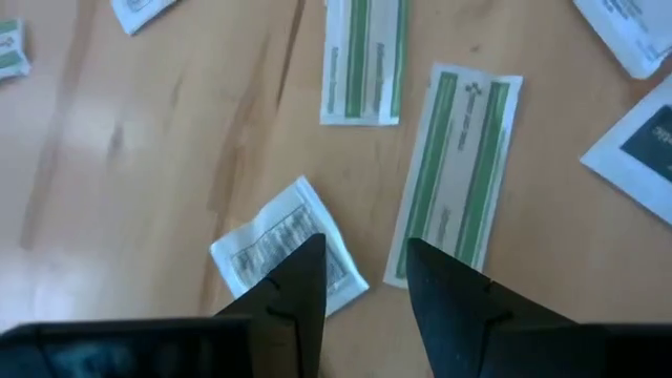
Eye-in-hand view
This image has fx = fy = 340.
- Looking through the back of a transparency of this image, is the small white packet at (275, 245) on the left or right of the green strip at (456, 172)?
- Right.
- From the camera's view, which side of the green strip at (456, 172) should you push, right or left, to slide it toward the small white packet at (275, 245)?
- Right.
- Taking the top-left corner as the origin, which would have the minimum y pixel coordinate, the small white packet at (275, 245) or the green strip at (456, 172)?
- The green strip.
